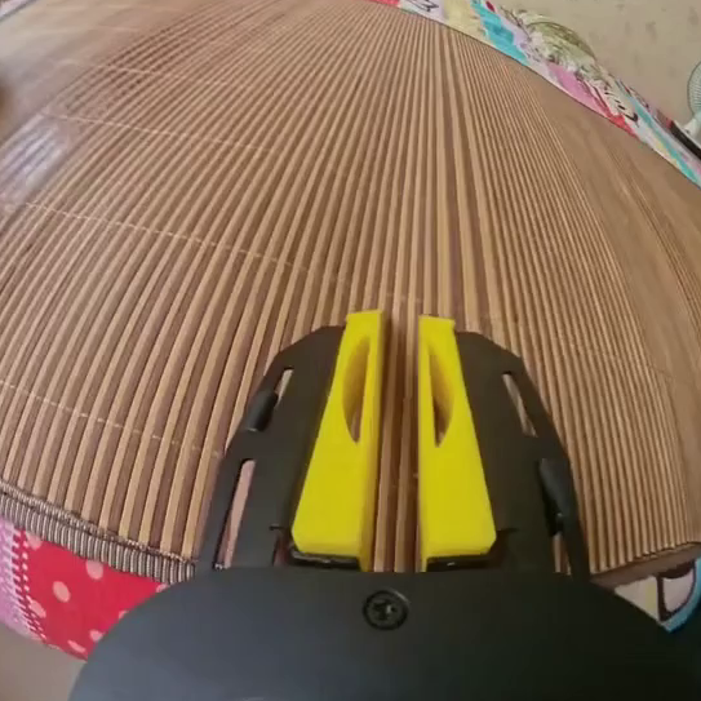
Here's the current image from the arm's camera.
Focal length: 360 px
Give me the range from the camera to the surface at (643, 36). [cm]
Roughly 77.9 cm.
closer to camera: the surface at (171, 430) or the surface at (325, 211)?
The surface at (171, 430).
Give a pixel on the bare bamboo mat, and its distance along the optical axis in cm.
(230, 146), 21.5 cm
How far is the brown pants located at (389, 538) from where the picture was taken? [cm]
Not in this picture.
